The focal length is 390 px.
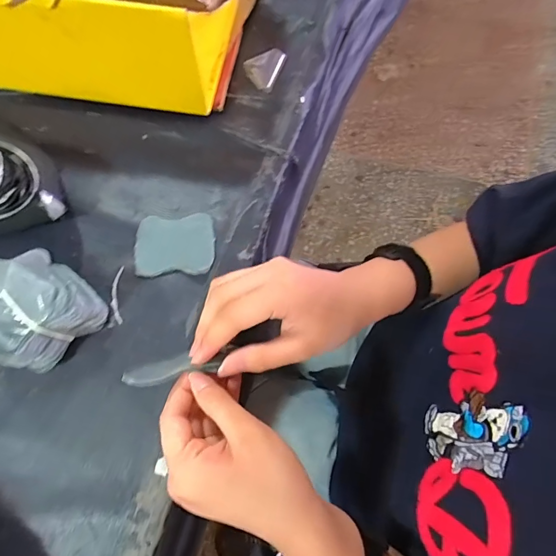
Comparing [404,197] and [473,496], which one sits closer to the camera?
[473,496]

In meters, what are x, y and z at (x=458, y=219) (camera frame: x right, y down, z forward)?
(0.576, -0.188, 1.231)

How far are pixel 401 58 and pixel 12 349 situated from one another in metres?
1.584

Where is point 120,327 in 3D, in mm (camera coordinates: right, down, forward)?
(-152, 48, 372)

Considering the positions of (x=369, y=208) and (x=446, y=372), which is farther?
(x=369, y=208)

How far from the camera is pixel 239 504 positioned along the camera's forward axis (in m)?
0.221

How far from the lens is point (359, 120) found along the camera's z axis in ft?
4.435

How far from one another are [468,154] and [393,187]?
0.958 feet

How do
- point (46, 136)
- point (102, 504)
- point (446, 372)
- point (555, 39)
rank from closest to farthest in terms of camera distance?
point (446, 372), point (102, 504), point (46, 136), point (555, 39)

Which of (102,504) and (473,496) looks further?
(102,504)

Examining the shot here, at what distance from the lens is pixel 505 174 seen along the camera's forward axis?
4.184ft

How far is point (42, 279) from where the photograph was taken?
0.314 meters

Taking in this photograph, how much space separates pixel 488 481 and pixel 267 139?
1.199 ft

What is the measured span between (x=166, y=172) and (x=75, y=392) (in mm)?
236

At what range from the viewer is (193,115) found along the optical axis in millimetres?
426

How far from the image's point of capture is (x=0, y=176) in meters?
0.329

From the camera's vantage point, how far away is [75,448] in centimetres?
33.5

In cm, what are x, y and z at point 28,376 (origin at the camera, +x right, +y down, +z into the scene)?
(-22.5, 8.9, 34.8)

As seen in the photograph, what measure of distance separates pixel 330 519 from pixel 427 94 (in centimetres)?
144.8

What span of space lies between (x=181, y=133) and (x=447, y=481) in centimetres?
40.1

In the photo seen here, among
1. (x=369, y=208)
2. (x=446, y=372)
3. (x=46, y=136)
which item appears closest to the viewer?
(x=446, y=372)

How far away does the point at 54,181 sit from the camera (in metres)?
0.404

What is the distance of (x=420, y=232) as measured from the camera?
119.7 centimetres
